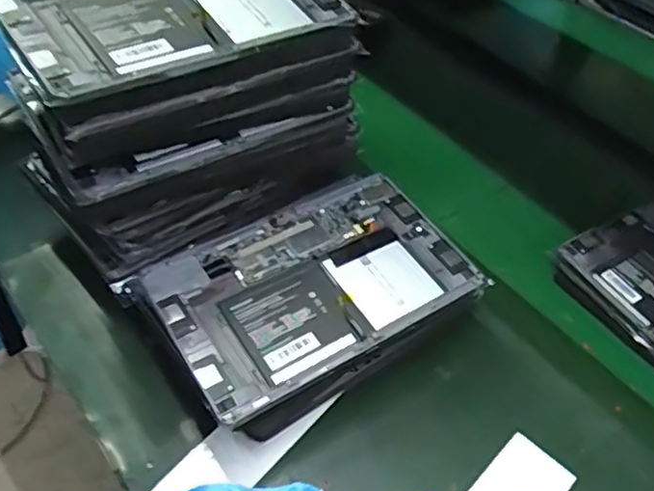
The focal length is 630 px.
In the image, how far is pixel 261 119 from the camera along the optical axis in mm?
556

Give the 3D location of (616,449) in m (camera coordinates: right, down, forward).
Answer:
(0.249, 0.175, 0.515)

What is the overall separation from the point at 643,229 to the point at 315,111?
38.4 centimetres

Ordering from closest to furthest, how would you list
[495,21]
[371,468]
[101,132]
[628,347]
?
1. [101,132]
2. [371,468]
3. [628,347]
4. [495,21]

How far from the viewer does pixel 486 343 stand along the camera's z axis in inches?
22.64

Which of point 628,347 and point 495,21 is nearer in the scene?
point 628,347

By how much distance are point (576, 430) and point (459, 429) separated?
0.104m

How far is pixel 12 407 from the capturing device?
1307 millimetres

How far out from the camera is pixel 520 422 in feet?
1.739

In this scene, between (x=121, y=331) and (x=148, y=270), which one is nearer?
(x=148, y=270)

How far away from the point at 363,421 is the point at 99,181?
0.956 feet

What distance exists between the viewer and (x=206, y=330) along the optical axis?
0.506 m

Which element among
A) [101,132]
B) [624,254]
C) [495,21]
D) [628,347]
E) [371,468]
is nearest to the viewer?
[101,132]

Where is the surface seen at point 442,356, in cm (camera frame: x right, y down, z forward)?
(10.7, 10.2, 56.8)

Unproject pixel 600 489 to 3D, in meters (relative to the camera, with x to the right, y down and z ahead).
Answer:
(0.223, 0.199, 0.489)

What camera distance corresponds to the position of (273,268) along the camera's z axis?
0.550 m

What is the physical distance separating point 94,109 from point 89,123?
1.3cm

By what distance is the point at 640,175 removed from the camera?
3.751 ft

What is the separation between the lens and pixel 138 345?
615 millimetres

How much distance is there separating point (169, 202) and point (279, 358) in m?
0.168

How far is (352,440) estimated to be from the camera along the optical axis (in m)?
0.532

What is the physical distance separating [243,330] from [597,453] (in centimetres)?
31.6

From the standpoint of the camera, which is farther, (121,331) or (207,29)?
(121,331)
